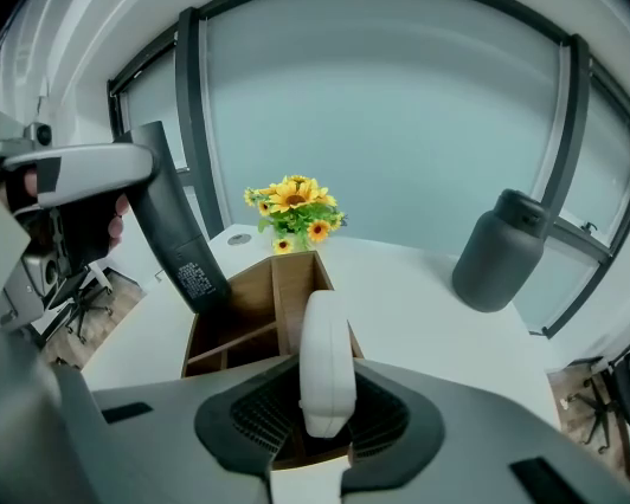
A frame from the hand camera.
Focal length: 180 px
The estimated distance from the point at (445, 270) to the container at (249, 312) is 0.413 m.
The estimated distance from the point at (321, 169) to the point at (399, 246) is 0.496 m.
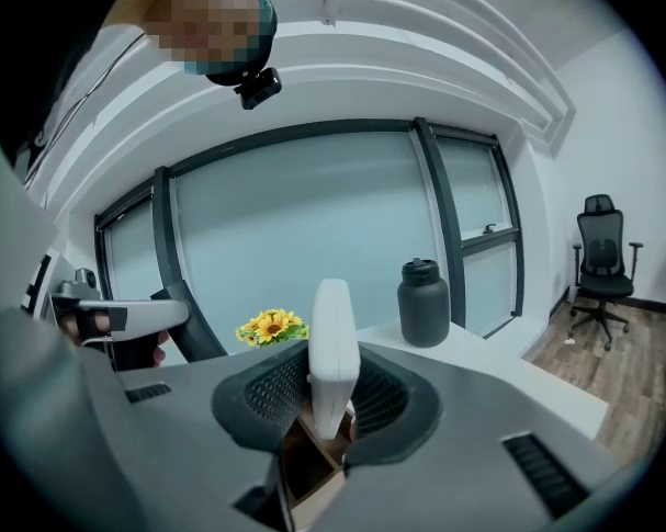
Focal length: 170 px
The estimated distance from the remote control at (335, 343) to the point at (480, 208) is 1.474 m.
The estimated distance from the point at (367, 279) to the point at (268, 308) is 0.571 m.
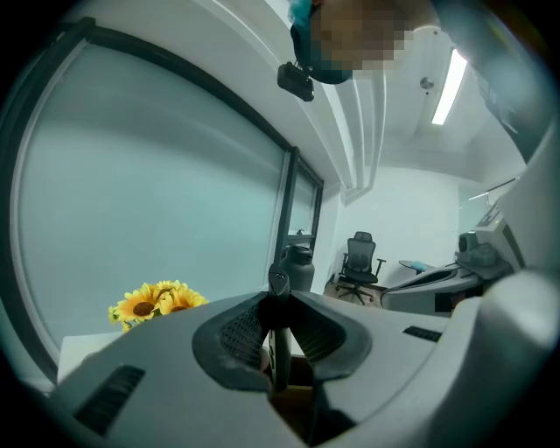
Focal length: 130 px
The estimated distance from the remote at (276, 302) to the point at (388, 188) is 3.110 m.
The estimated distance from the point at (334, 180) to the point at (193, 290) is 1.983 m.
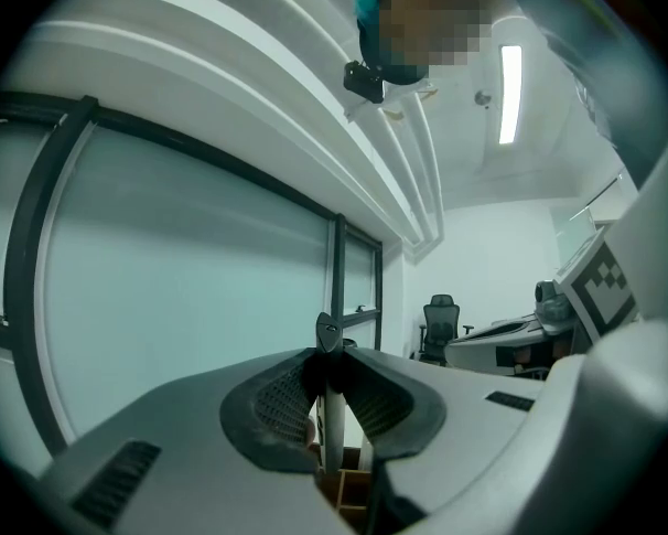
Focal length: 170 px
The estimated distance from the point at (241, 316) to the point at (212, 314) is 0.147 m.
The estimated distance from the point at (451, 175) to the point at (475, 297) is 2.156 m.
